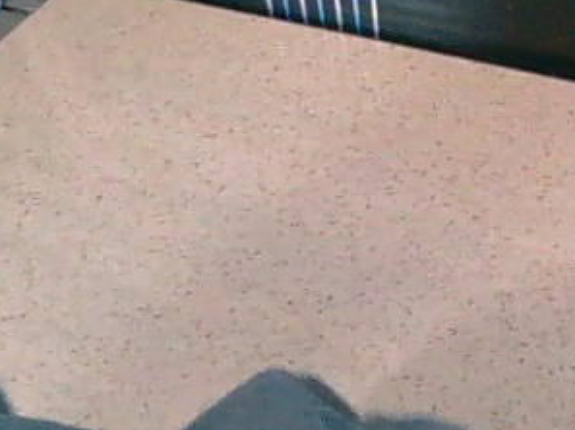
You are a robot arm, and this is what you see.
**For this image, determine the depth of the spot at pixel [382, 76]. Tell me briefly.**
About 650 mm from the camera.

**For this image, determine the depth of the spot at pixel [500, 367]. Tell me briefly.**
About 448 mm from the camera.

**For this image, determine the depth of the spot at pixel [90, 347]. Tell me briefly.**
About 519 mm from the camera.

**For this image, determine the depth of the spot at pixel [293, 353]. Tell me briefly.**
About 484 mm from the camera.

